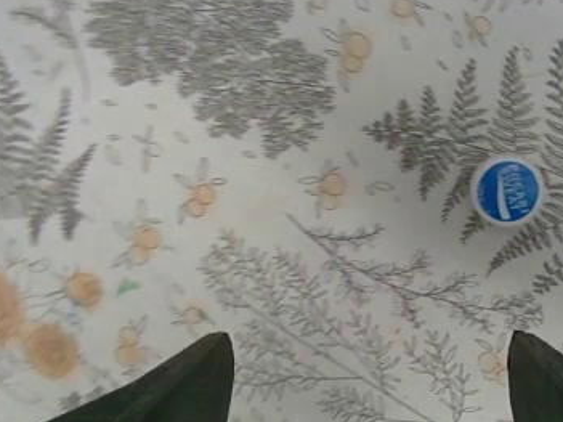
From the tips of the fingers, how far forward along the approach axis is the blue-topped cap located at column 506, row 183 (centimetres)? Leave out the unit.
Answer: 11.7
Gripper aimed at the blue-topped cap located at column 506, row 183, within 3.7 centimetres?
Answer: No.
